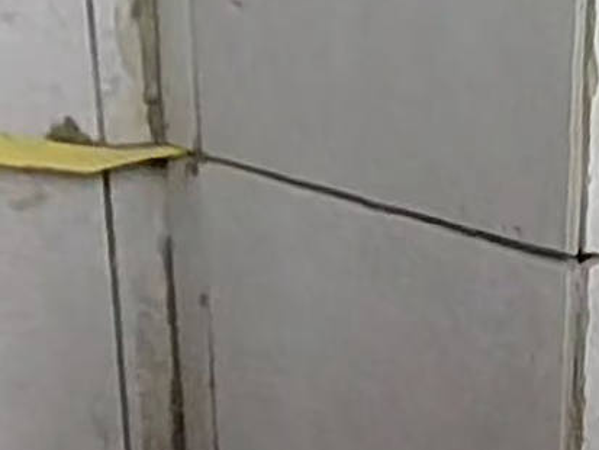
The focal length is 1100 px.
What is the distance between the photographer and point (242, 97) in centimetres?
28.1

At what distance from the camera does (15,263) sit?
0.32 metres

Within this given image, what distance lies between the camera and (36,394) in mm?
327

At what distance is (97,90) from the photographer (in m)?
0.32

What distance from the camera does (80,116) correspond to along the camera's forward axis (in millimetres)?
319

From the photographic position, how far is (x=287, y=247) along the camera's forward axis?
0.27 meters

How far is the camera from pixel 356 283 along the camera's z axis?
245mm

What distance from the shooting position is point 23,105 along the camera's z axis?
0.31 metres

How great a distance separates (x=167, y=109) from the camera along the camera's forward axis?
327 mm
